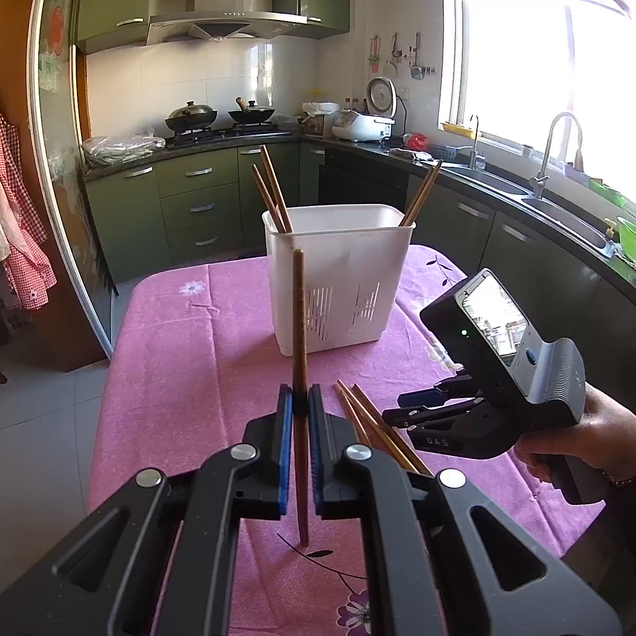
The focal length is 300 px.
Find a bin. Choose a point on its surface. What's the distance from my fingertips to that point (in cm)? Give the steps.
Where the fingertips would meet: pixel (297, 399), depth ≈ 13.1 cm
Bin: pixel (340, 279), depth ≈ 28.9 cm
Forward = object depth − fingertip depth = 28.9 − 13.1 = 15.8 cm
Right of the fingertips ≈ 4.2 cm
Down from the fingertips ≈ -7.5 cm
Straight-line distance = √(forward² + right² + down²) = √(15.8² + 4.2² + (-7.5)²) = 18.0 cm
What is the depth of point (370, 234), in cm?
26.0
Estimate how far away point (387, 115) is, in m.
1.35
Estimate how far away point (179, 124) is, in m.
1.40
